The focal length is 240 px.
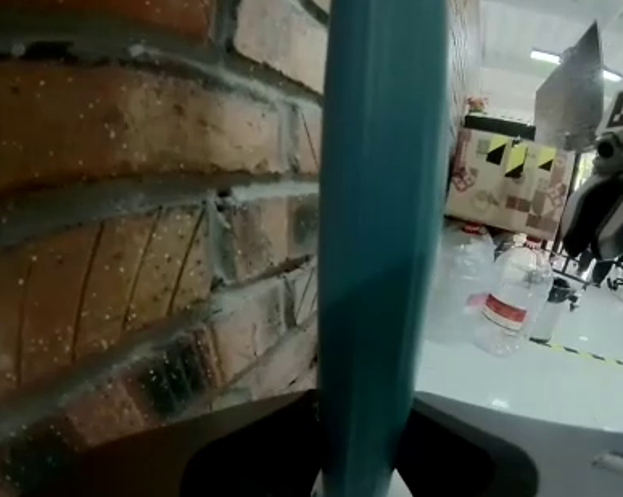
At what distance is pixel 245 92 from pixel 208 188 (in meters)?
0.051

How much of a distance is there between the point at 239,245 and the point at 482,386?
95.6 cm

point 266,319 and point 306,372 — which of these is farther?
point 306,372

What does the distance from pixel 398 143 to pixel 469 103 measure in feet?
5.793

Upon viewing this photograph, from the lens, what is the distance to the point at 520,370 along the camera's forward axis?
2.208ft

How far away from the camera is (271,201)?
5.84 inches

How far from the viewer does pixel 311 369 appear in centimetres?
24.3

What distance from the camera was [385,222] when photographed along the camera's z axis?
0.176 feet

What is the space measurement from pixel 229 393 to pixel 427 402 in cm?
13.2

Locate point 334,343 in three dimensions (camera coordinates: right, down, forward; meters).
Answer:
(0.006, 0.026, 0.064)

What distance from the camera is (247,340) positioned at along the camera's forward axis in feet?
0.504

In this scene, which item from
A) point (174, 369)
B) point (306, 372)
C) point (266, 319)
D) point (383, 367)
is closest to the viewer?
point (383, 367)

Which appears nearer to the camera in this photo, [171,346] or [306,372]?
[171,346]

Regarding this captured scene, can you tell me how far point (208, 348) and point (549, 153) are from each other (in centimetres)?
97.6

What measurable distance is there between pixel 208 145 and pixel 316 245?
11.6 cm

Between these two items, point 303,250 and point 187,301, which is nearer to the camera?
point 187,301

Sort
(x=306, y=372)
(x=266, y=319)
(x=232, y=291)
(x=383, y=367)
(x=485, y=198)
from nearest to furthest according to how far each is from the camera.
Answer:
(x=383, y=367)
(x=232, y=291)
(x=266, y=319)
(x=306, y=372)
(x=485, y=198)

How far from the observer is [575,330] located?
0.832 m

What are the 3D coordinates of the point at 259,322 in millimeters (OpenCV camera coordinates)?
(-36, 50, 161)

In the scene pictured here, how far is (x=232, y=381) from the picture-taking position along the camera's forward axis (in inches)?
5.84

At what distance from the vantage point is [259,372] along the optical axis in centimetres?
17.0

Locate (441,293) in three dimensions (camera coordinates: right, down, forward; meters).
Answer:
(0.520, 0.178, 0.868)

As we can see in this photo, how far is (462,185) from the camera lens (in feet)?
2.353
